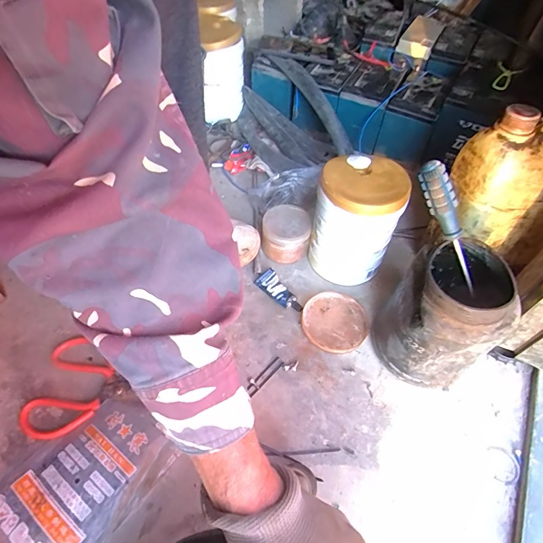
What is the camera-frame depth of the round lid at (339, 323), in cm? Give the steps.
Edge pixels: (300, 323), (369, 323)
Actual span parallel to the image plane ≈ 10.6 cm
Apparent span = 369 − 300 = 69 px
Focal length ≈ 370 px
Depth = focal length × actual span / apparent span = 370 × 10.6 / 69 = 56.8 cm
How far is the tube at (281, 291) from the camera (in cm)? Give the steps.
Edge pixels: (265, 270), (300, 312)
Actual span parallel to the image plane ≈ 8.8 cm
Apparent span = √((300 − 265)² + (312 − 270)²) = 55 px
Depth = focal length × actual span / apparent span = 370 × 8.8 / 55 = 59.2 cm
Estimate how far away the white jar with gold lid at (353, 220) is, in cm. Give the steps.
Edge pixels: (358, 155), (358, 285)
Actual span parallel to the image plane ≈ 20.6 cm
Apparent span = 285 − 155 = 130 px
Depth = focal length × actual span / apparent span = 370 × 20.6 / 130 = 58.6 cm
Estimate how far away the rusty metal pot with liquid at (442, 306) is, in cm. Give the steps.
Edge pixels: (491, 248), (398, 378)
Actual span parallel to the image plane ≈ 20.9 cm
Apparent span = √((491 − 398)² + (378 − 248)²) = 160 px
Depth = focal length × actual span / apparent span = 370 × 20.9 / 160 = 48.3 cm
